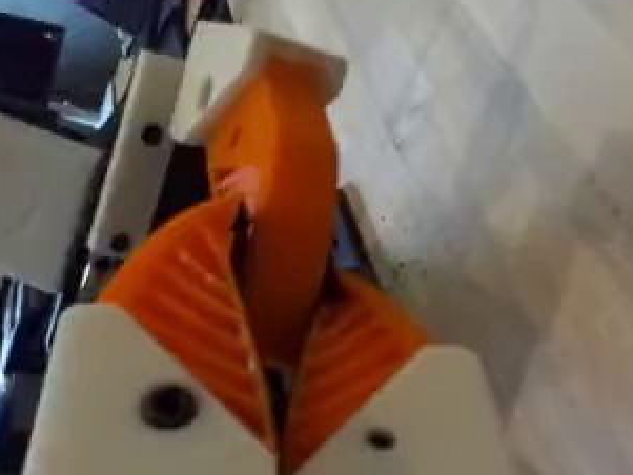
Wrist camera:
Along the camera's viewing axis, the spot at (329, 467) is 14.1 centimetres out.
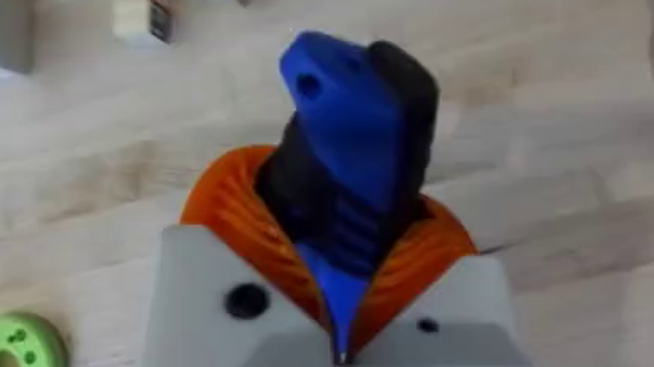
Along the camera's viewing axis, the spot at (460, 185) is 42.9 centimetres out.
